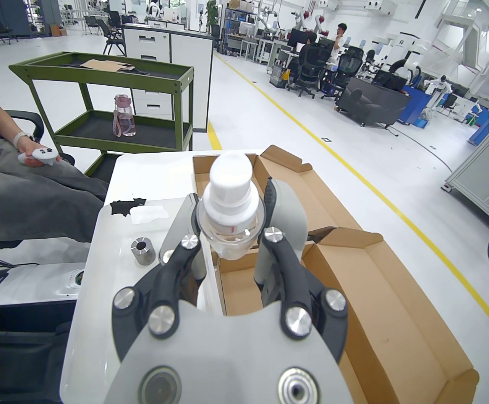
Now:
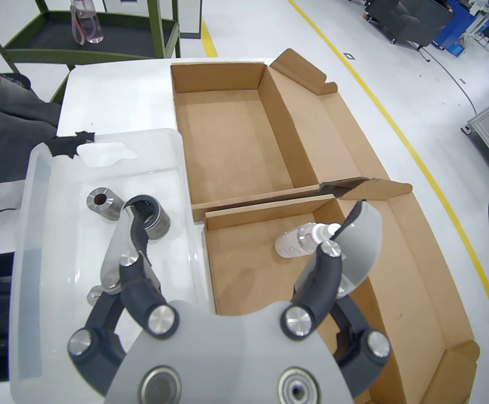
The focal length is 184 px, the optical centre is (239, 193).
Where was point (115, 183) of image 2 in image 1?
[147, 238]
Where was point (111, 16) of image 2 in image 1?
[142, 118]
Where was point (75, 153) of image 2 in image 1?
[128, 213]
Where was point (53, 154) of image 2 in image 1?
[112, 213]
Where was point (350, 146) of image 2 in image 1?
[328, 207]
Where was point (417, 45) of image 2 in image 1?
[384, 124]
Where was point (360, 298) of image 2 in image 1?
[348, 326]
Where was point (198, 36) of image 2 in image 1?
[205, 131]
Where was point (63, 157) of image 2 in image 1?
[118, 215]
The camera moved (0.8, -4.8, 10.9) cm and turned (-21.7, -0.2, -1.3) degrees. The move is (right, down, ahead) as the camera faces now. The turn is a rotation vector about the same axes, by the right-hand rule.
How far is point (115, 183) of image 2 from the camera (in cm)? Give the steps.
Match in image 1: (147, 238)
Lens distortion: small
With the camera's turn undone = (147, 238) rotated by (21.7, 0.2, 1.3) degrees = (149, 165)
Parallax in x = 149 - 115 = 34 px
Pixels from centre = 149 - 239 = -90 px
Depth = (focal length × move right - pixels from centre × move ahead) / parallax = (184 × 0.8 - (-90) × 10.9) / 34 = (147.2 - (-981)) / 34 = 1128.2 / 34 = 33.2 cm
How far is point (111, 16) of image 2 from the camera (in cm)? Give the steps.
Match in image 1: (142, 118)
Lens distortion: too large to triangulate
Depth by eye ≈ 76.6 cm
